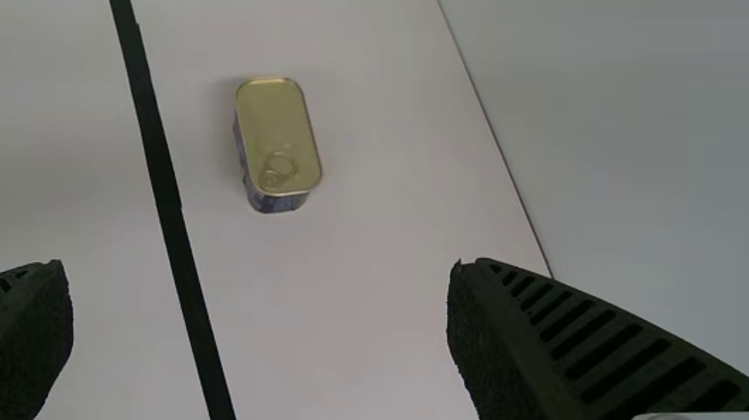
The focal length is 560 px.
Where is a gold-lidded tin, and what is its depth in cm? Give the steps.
Position in the image: (272, 127)
Edge pixels: (239, 150), (314, 136)
Apparent size = sqrt((314 - 239)^2 + (150 - 136)^2) = 76 px
Actual size ≈ 5.9 cm
Depth = focal length * actual size / apparent size = 560 * 5.9 / 76 = 43.5 cm
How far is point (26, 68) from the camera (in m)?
0.454
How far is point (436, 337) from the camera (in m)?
0.451
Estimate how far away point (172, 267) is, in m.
0.426
